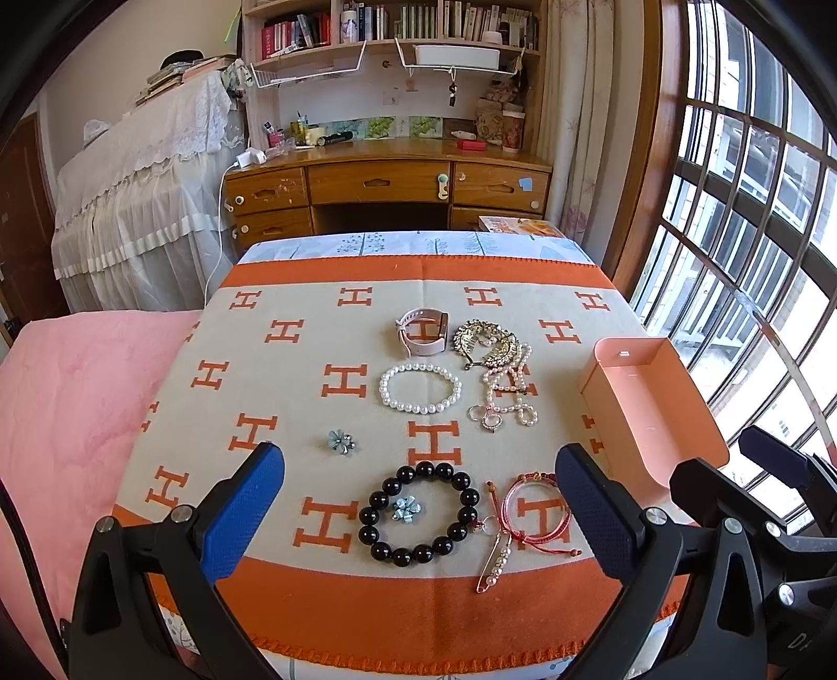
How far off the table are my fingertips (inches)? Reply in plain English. I'd estimate 5.3 in.
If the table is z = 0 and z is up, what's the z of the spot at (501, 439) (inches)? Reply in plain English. Its height is 0.0 in.
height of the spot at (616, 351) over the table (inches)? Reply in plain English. Its height is 1.1 in.
